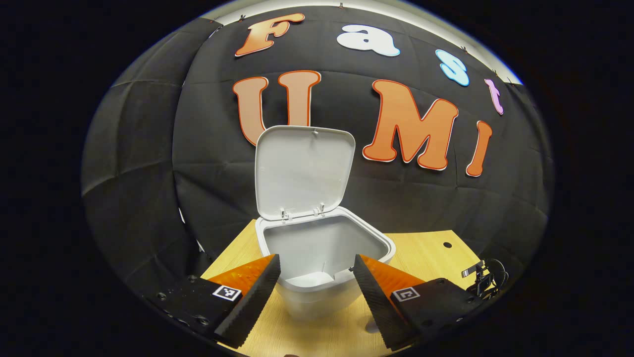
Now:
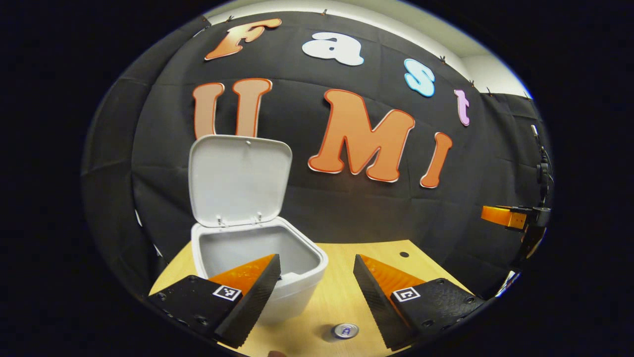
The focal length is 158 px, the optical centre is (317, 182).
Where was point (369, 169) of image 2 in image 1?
[420, 157]
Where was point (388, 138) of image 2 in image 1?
[436, 126]
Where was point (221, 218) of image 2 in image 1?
[285, 210]
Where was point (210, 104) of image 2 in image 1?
[255, 98]
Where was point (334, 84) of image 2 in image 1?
[378, 74]
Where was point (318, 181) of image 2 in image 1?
[372, 170]
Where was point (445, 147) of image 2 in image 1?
[486, 135]
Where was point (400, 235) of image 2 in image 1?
[446, 225]
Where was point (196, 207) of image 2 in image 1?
[260, 200]
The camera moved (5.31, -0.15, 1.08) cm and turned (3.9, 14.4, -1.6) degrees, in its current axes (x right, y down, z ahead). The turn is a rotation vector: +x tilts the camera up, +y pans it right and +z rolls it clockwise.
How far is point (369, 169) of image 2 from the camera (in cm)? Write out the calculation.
Match in image 1: (420, 157)
Lens distortion: too large to triangulate
Depth: about 54.8 cm
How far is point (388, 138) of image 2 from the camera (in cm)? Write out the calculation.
Match in image 1: (436, 126)
Lens distortion: too large to triangulate
Depth: about 51.8 cm
